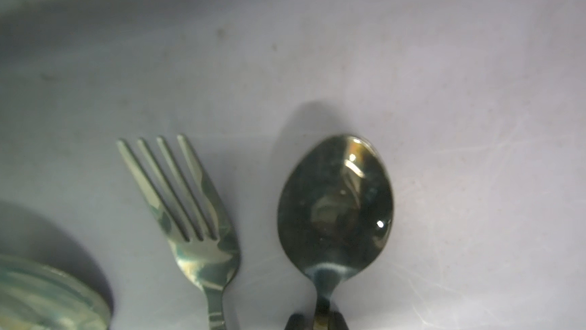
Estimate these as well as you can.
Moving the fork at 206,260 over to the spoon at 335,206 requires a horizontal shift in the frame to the right.
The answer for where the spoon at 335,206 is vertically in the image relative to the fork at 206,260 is up.
